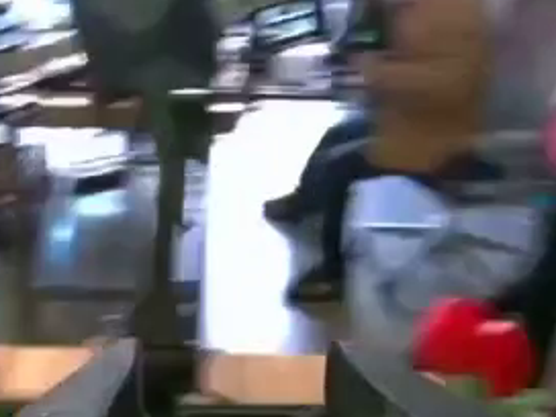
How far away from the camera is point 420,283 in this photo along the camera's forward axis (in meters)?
2.846

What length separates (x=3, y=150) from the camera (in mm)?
2501

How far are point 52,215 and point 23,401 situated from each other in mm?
2217

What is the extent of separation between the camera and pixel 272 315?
250.1 centimetres

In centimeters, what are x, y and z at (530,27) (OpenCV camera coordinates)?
(116.0, -84.1, 338.4)

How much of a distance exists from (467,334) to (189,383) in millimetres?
341

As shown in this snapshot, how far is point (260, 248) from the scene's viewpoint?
2.982 meters

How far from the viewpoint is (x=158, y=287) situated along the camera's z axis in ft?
2.080

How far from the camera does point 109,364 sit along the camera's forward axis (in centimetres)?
8.9

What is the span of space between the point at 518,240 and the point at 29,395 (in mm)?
2971

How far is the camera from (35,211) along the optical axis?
265.5 centimetres

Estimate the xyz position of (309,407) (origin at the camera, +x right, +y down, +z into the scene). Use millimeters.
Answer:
(32, 211, 701)

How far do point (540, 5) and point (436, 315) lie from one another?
10.729 ft

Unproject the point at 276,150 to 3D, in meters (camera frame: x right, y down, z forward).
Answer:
(-0.022, -0.333, 3.922)

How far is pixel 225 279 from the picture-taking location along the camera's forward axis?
8.895ft

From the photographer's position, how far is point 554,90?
3243mm
